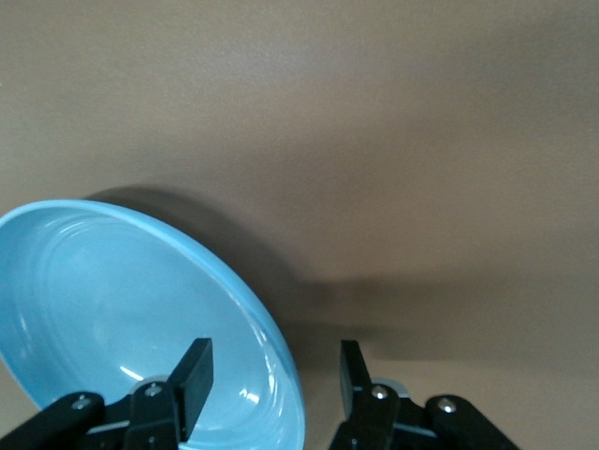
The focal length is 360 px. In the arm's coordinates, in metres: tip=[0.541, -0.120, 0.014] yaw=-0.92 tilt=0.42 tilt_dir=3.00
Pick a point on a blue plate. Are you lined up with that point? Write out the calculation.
Blue plate: at (109, 292)
Spot straight below the gripper: (290, 333)
Gap right in the picture ≈ -0.104 m
Gap up in the picture ≈ 0.007 m
Picture right, in the arm's axes = (cos(yaw), sin(yaw)) = (cos(-0.92), sin(-0.92)) = (0.606, -0.796)
Picture up, in the arm's axes = (-sin(yaw), cos(yaw)) = (0.796, 0.606)
Move = gap right × picture right + gap up × picture up = -0.104 × (0.606, -0.796) + 0.007 × (0.796, 0.606) = (-0.057, 0.087) m
New position = tip + move = (0.541, -0.120) + (-0.057, 0.087) = (0.484, -0.033) m
Length of the move = √((-0.057)² + 0.087²) = 0.104 m
Lined up (within 0.02 m)? 0.104 ≥ 0.02, so no
